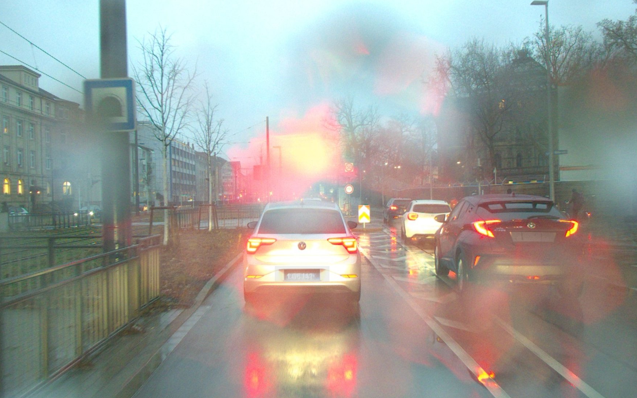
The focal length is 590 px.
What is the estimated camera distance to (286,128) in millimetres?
7693

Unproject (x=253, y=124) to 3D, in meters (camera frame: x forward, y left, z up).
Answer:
(7.49, 0.83, 0.90)

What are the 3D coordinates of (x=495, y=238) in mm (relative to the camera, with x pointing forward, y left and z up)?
(8292, -2499, -539)

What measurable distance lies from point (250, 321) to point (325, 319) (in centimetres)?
102

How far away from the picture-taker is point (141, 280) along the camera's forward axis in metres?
7.08

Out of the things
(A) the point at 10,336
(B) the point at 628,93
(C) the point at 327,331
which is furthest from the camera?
(B) the point at 628,93

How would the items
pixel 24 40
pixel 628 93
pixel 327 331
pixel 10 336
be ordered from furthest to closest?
pixel 628 93 > pixel 327 331 > pixel 24 40 > pixel 10 336

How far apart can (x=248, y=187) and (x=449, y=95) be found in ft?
182

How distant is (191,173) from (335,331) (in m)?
2.71

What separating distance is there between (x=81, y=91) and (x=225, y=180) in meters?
1.93

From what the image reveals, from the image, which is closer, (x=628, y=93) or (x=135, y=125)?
(x=135, y=125)

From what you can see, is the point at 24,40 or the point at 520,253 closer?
the point at 24,40

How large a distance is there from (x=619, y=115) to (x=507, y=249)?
36462mm

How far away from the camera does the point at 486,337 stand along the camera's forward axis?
817 centimetres

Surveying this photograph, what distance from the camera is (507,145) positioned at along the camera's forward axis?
8.23 m

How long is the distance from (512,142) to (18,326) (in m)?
6.50

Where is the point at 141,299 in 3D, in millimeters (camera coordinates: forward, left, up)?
(7039, 2109, -1139)

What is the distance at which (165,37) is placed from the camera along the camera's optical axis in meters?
7.00

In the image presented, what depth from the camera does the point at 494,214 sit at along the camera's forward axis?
832 centimetres

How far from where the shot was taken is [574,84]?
40.6 meters

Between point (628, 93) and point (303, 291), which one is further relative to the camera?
point (628, 93)

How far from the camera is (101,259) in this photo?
15697mm

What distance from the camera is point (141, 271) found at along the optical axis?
713 centimetres
